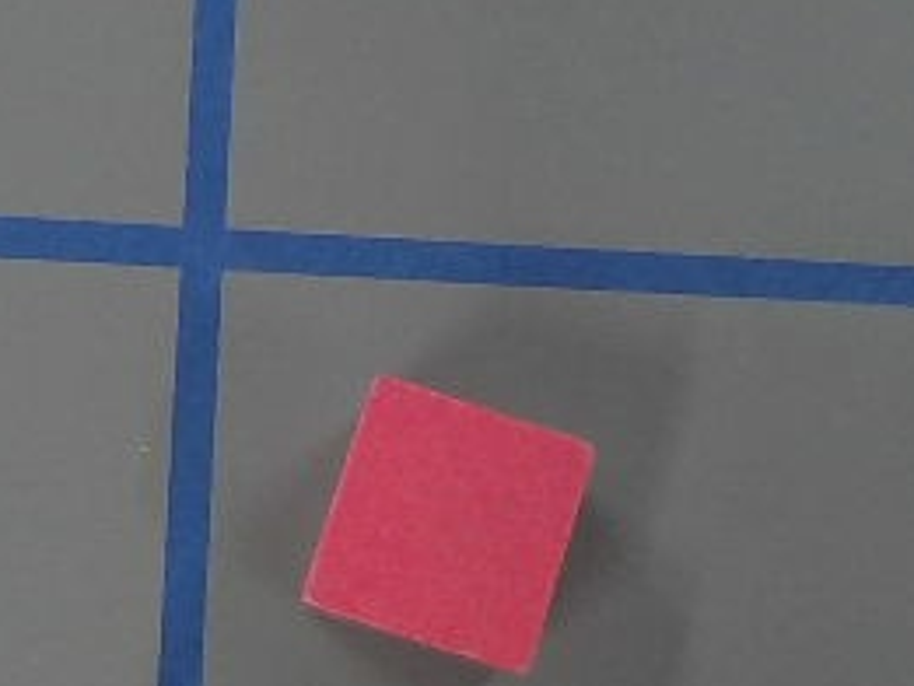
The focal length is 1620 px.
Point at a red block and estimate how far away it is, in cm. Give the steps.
Position in the image: (453, 512)
Endpoints: (414, 638), (488, 411)
Span in pixels = √((488 − 414)² + (638 − 411)²) = 239 px
Physical span ≈ 5.0 cm
Distance from the camera = focal length × physical span ÷ span in pixels = 1620 × 5.0 ÷ 239 = 33.9 cm
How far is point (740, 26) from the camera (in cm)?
40.2
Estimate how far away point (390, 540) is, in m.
0.336
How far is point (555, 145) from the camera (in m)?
0.397
